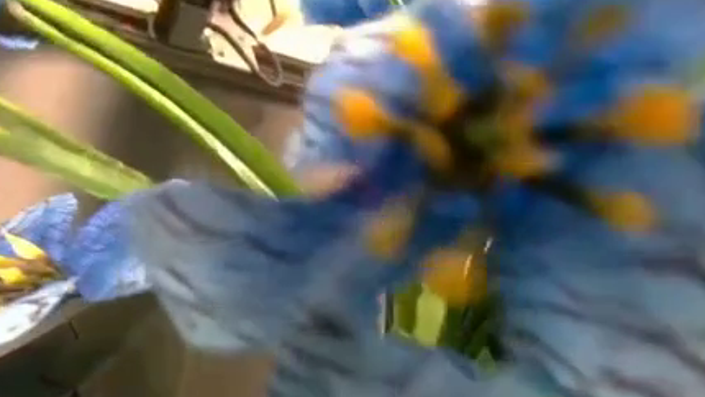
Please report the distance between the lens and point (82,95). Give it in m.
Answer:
0.44 metres
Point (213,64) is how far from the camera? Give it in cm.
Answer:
54 centimetres
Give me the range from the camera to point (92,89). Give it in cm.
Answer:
45 centimetres
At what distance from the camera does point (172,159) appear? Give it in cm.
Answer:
43 centimetres
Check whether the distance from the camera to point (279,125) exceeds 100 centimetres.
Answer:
no
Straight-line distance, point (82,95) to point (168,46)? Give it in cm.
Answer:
11 centimetres
